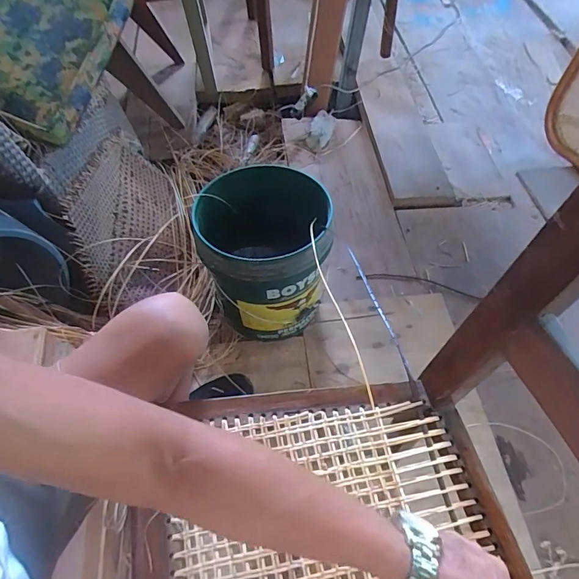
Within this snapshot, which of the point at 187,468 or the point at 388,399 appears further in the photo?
the point at 388,399

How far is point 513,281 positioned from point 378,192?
1.023m

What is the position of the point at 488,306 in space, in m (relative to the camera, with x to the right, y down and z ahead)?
(0.187, 0.016, 0.396)

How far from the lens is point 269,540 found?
1.156ft

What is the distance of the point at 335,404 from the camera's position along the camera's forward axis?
52.4 cm

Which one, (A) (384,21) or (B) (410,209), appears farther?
(A) (384,21)

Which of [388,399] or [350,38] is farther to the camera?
[350,38]

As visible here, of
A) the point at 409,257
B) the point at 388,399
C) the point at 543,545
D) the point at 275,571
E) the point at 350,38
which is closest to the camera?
the point at 275,571

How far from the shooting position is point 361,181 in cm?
135.8

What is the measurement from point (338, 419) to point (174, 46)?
1.849m

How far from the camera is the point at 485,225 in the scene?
1269 mm

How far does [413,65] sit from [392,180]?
2.321 ft

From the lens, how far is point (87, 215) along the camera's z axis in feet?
3.003

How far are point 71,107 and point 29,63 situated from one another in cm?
12.5

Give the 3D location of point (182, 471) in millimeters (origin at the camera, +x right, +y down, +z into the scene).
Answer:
(-83, 142, 329)

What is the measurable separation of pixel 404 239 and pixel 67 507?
3.390 feet

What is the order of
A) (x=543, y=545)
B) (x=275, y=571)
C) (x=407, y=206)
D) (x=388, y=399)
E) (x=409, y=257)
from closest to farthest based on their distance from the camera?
(x=275, y=571)
(x=388, y=399)
(x=543, y=545)
(x=409, y=257)
(x=407, y=206)

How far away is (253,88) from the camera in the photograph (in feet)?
5.712

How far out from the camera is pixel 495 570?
1.227 feet

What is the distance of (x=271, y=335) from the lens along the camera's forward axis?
40.10 inches

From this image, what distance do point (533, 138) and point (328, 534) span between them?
1.549 metres

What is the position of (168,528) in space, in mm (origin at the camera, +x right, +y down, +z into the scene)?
(-128, 252, 445)

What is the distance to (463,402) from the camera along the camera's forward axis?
0.973 meters
